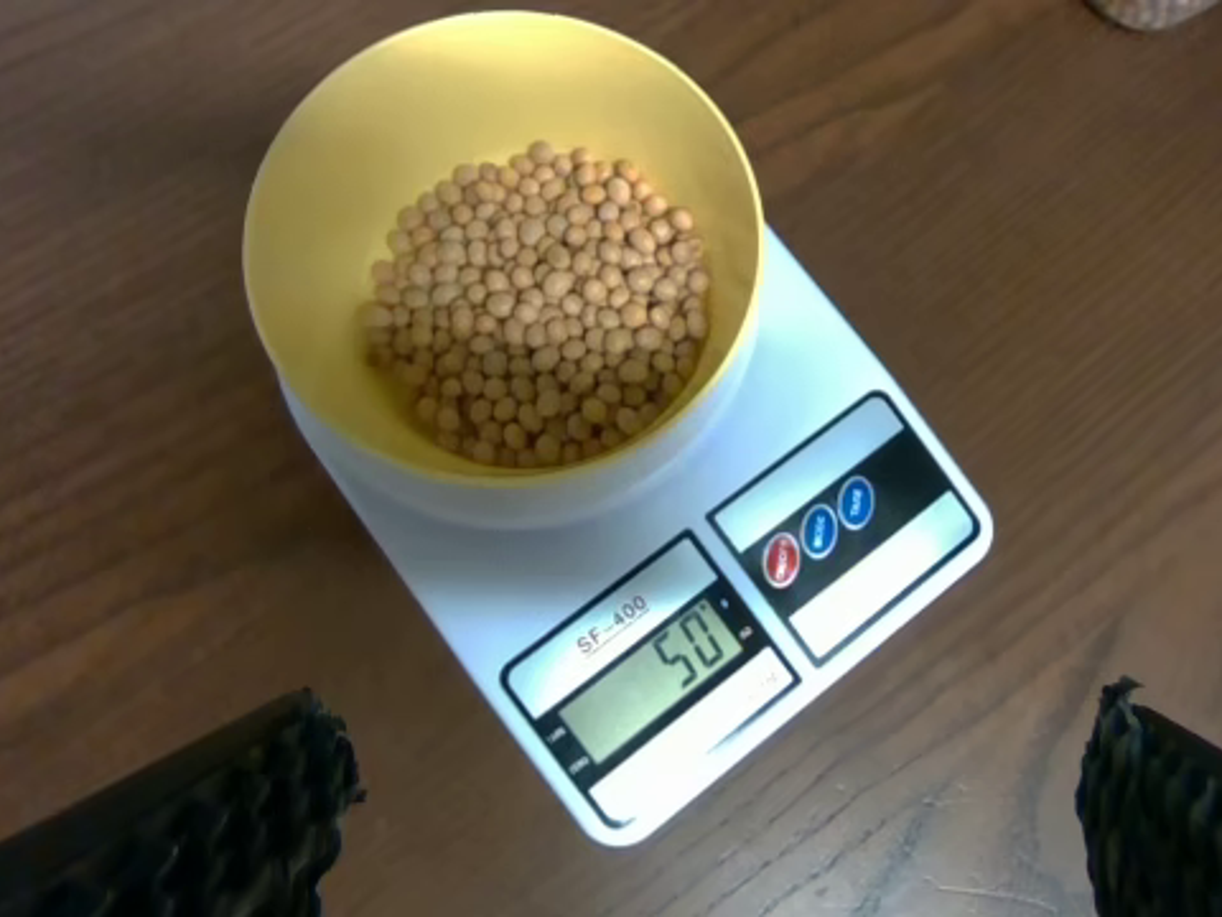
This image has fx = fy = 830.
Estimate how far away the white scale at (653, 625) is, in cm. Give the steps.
True size ≈ 15.1 cm
Edge pixels: (443, 635), (857, 334)
Apparent size = √((857 - 443)² + (635 - 334)²) = 512 px
Distance = focal length × true size / apparent size = 830 × 15.1 / 512 = 24.5 cm
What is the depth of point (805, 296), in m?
0.259
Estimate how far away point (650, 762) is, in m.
0.231
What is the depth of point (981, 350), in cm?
28.5
